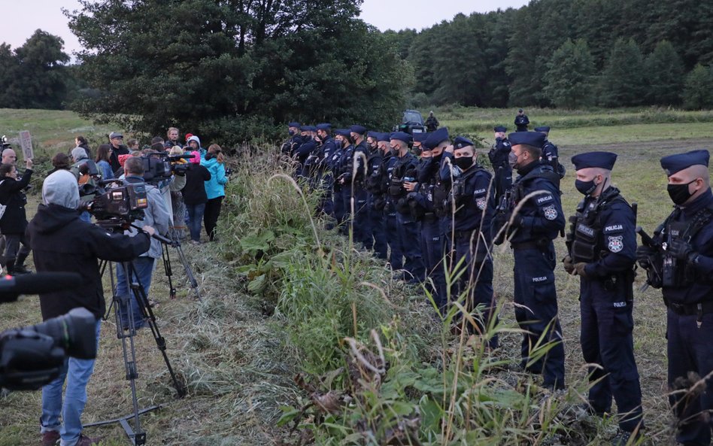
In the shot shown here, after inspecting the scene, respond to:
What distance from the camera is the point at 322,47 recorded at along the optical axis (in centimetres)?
2136

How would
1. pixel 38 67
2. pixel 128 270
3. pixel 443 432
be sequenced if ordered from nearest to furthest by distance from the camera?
pixel 443 432, pixel 128 270, pixel 38 67

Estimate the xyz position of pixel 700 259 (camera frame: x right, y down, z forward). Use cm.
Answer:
(216, 23, 393)

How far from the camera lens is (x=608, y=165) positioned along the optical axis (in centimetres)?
483

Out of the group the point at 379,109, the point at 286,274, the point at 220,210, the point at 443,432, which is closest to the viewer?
the point at 443,432

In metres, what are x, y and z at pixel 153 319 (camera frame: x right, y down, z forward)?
(-1.69, 0.80, 5.20)

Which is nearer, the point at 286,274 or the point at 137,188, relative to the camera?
the point at 137,188

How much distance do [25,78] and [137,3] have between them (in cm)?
4408

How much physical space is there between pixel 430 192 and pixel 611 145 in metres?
24.0

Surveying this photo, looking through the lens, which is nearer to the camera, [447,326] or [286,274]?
[447,326]

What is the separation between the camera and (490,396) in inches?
123

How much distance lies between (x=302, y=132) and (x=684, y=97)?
177ft

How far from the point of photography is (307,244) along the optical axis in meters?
7.39

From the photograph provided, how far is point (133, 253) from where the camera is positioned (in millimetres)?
4523

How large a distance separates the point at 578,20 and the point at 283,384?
80.1 meters

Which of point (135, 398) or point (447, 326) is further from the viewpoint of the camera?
point (135, 398)

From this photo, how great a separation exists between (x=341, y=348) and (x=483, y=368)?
1.67m

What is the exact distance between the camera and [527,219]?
17.8 ft

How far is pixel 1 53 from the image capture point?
5744 centimetres

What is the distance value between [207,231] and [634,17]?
72259 millimetres

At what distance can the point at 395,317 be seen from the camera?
147 inches

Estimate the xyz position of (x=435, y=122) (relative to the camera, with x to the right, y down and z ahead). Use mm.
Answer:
(3372, -4324, 26797)

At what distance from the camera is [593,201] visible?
479 cm
